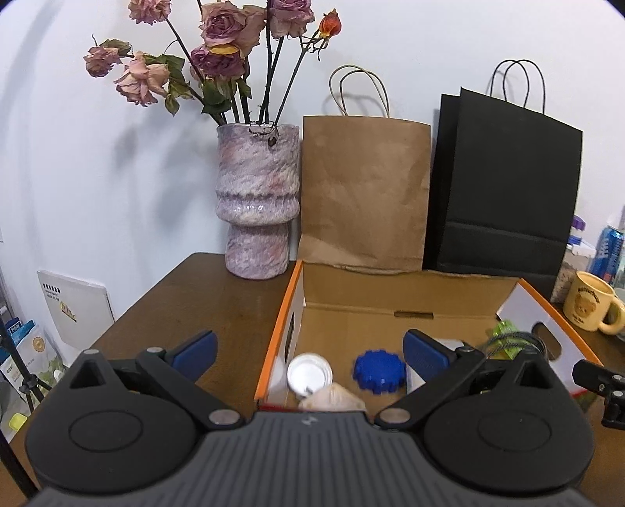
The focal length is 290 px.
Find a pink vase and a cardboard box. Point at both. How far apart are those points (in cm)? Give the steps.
Pink vase: pixel (259, 175), depth ~ 38.3 cm
Cardboard box: pixel (337, 314), depth ~ 37.9 cm
Offset in the image plane ~ 21.5 cm
Depth offset = 38.3 - 37.9 = 0.4 cm
Straight-line distance = sqrt(offset in the image plane**2 + depth offset**2) = sqrt(21.5**2 + 0.4**2) = 21.5 cm
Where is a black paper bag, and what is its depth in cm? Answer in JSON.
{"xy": [504, 180], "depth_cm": 34.9}
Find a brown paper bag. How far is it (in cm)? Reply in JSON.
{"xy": [365, 169], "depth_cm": 42.2}
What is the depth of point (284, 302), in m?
0.271
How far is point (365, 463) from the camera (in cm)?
4.5
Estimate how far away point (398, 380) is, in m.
0.254
